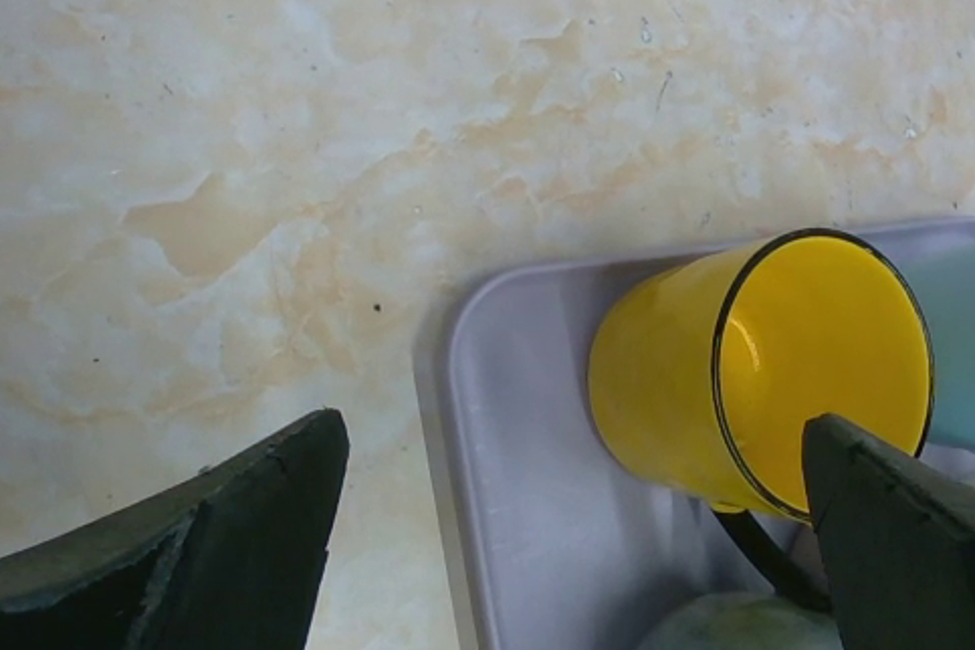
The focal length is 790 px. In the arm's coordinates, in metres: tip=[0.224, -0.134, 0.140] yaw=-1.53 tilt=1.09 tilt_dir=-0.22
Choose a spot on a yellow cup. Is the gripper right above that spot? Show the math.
Yellow cup: pixel (762, 376)
Where the gripper would land: (410, 444)
Offset right in the picture ≈ 0.137 m
Offset up in the picture ≈ 0.028 m
Picture right, in the arm's axes = (cos(yaw), sin(yaw)) = (cos(-1.53), sin(-1.53)) = (0.041, -0.999)
Picture up, in the arm's axes = (-sin(yaw), cos(yaw)) = (0.999, 0.041)
Move = offset right × picture right + offset up × picture up = 0.137 × (0.041, -0.999) + 0.028 × (0.999, 0.041) = (0.034, -0.136) m
Goal = tip + move = (0.224, -0.134) + (0.034, -0.136) = (0.258, -0.270) m
Distance to move = √(0.034² + (-0.136)²) = 0.140 m
Lined up (within 0.02 m)? 0.140 ≥ 0.02, so no
